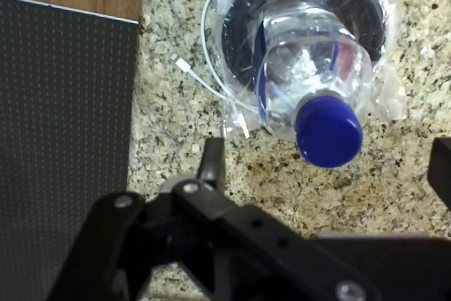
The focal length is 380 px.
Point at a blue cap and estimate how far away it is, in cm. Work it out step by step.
Location: (329, 131)
Edge pixels: (319, 96), (336, 166)
Size in pixels = √((336 - 319)² + (166 - 96)²) = 72 px
Actual size ≈ 3.4 cm
Depth = focal length · actual size / size in pixels = 380 · 3.4 / 72 = 17.9 cm
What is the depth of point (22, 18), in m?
1.169
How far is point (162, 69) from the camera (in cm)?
34.5
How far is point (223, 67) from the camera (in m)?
0.336
